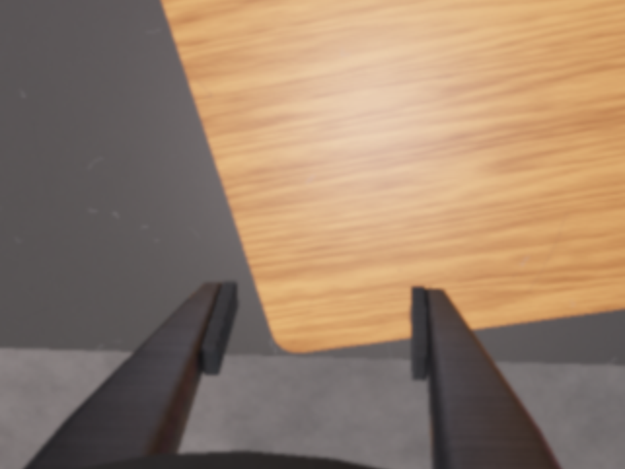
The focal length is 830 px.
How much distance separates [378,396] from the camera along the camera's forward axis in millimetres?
1252

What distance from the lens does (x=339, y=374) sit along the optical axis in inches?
48.71

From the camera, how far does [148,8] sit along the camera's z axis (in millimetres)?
330

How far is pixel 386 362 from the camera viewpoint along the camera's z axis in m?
1.216

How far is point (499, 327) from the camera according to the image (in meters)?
0.396

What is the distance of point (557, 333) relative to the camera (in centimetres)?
39.4

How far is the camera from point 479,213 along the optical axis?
362 mm
